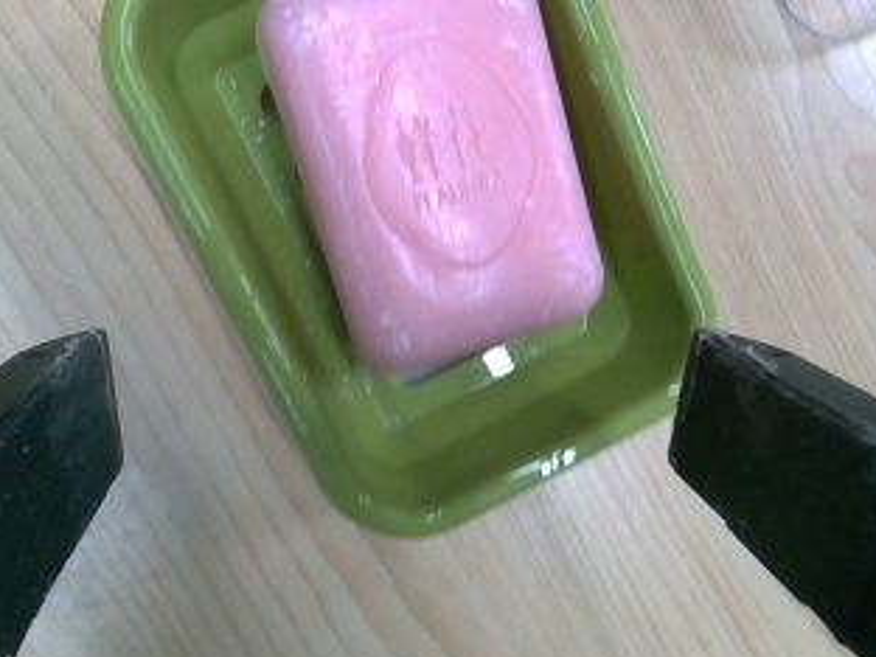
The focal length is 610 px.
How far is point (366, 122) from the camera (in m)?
0.110
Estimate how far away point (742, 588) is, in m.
0.175
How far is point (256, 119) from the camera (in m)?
0.128
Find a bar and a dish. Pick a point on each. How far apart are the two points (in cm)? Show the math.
Bar: pixel (428, 183), depth ≈ 11.3 cm
Dish: pixel (400, 464), depth ≈ 14.0 cm
Difference across the image ≈ 5.8 cm
Depth difference = 14.0 − 11.3 = 2.7 cm
Distance = √(difference across the image² + depth difference²) = √(5.8² + 2.7²) = 6.4 cm
